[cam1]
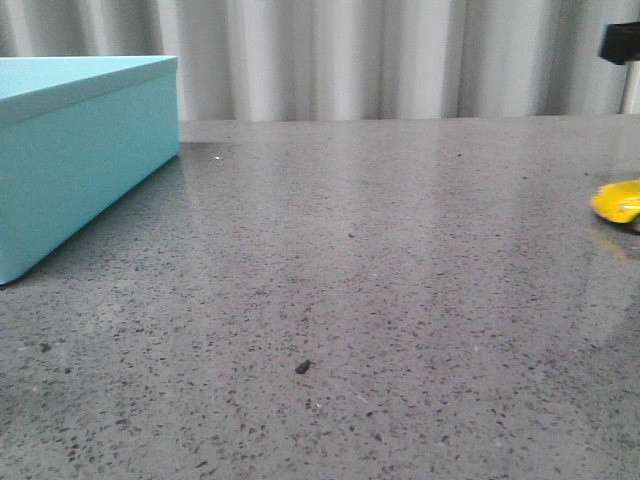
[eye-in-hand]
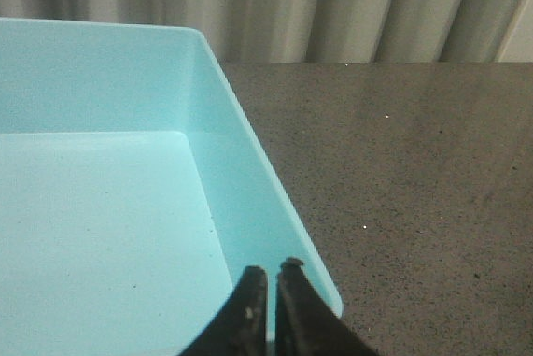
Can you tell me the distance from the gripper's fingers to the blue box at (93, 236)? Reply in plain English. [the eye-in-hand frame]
Distance from the fingertips to the blue box at (93, 236): 23.5 cm.
